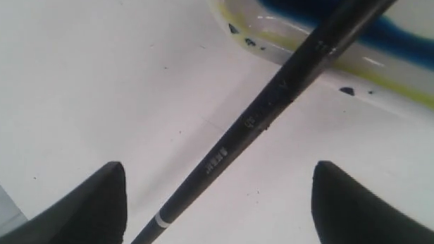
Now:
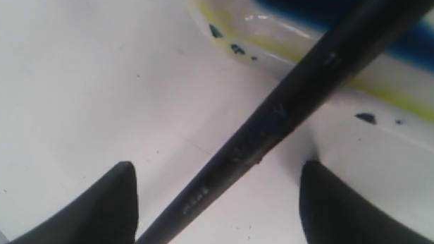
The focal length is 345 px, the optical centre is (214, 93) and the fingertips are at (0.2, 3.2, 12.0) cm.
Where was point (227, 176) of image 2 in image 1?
[242, 139]
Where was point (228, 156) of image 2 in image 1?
[243, 123]
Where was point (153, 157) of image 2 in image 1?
[176, 137]
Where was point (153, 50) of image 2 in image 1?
[178, 46]
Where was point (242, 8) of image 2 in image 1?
[253, 11]
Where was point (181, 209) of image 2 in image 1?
[205, 170]
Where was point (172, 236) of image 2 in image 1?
[195, 193]
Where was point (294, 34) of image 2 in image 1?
[293, 29]
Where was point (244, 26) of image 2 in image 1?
[256, 24]
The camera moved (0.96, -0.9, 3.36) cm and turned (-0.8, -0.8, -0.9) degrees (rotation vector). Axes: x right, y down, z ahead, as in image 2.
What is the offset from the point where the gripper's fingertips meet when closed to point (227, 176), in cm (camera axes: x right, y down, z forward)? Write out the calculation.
In image 1: (242, 139)
Lens distortion: small
Corrected for the turn = (242, 139) rotated by (0.8, 0.8, 0.9) degrees = (246, 135)
Parallax in y = 135 - 176 = -41 px
Pixels from centre = 135 - 93 = 42 px
Depth = (focal length * move down - pixels from centre * move ahead) / parallax = (345 * (-0.9) - 42 * 3.36) / (-41) = (-310.5 - 141.12) / (-41) = -451.62 / (-41) = 11.0 cm
Right of the camera = (x - centre x) * depth / focal length = (227 - 214) * 11.0 / 345 = 0.4 cm
Down from the camera = (y - centre y) * depth / focal length = (176 - 93) * 11.0 / 345 = 2.6 cm
From the fingertips = (right, down, depth) - fingertips = (0.4, 2.6, 11.0) - (0.2, 3.2, 12.0) = (0.2, -0.6, -1.0) cm
Is that point where the fingertips would close? yes
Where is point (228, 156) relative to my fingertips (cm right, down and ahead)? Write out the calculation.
In image 1: (243, 123)
Lens distortion: small
Corrected for the turn = (243, 123) rotated by (0.8, 0.8, 0.9) degrees = (247, 119)
Parallax in y = 119 - 156 = -37 px
Pixels from centre = 119 - 93 = 26 px
Depth = (focal length * move down - pixels from centre * move ahead) / parallax = (345 * (-0.9) - 26 * 3.36) / (-37) = (-310.5 - 87.36) / (-37) = -397.86 / (-37) = 10.8 cm
Right of the camera = (x - centre x) * depth / focal length = (228 - 214) * 10.8 / 345 = 0.4 cm
Down from the camera = (y - centre y) * depth / focal length = (156 - 93) * 10.8 / 345 = 2.0 cm
From the fingertips = (right, down, depth) - fingertips = (0.4, 2.0, 10.8) - (0.2, 3.2, 12.0) = (0.2, -1.2, -1.2) cm
Is that point where the fingertips would close? maybe
